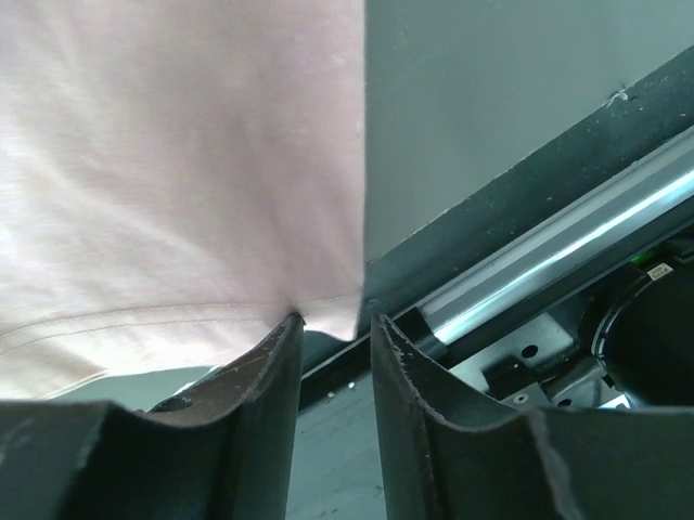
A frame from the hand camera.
Question: The point at x=345, y=316 is how far from the camera? In cm, please. A rough figure will do. Number only.
Answer: 15

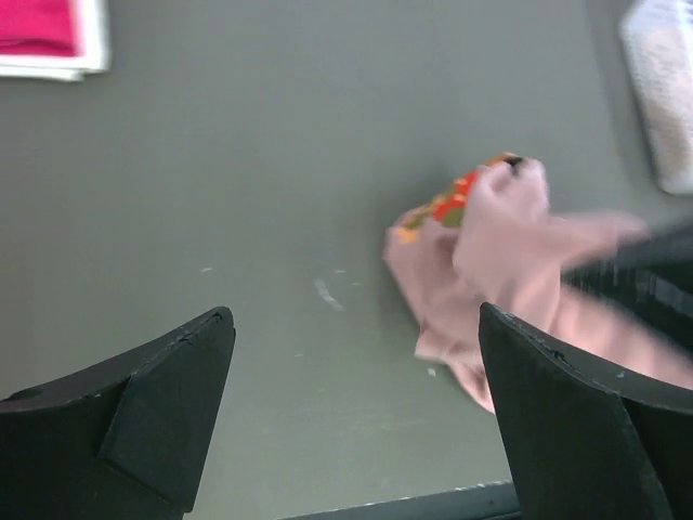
Question: The point at x=540, y=445 is how far from the camera? In cm, please. A rough figure will do. Number only.
Answer: 10

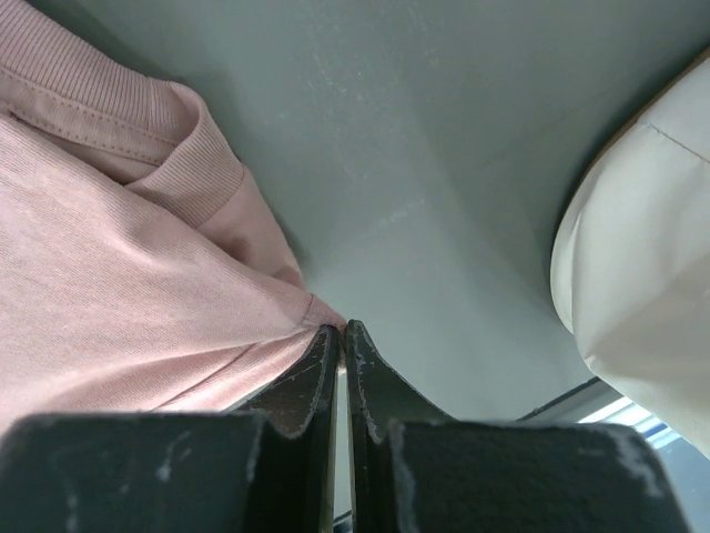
Question: The point at x=284, y=199 is how far from the camera? In cm, please. A rough figure will do. Number only.
Answer: 16

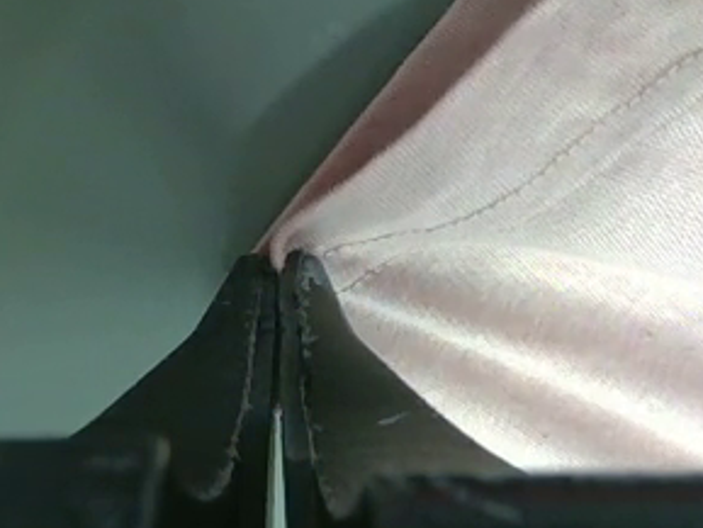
Question: The point at x=159, y=378 is how far from the camera? In cm, please. A rough figure will do. Number only.
Answer: 10

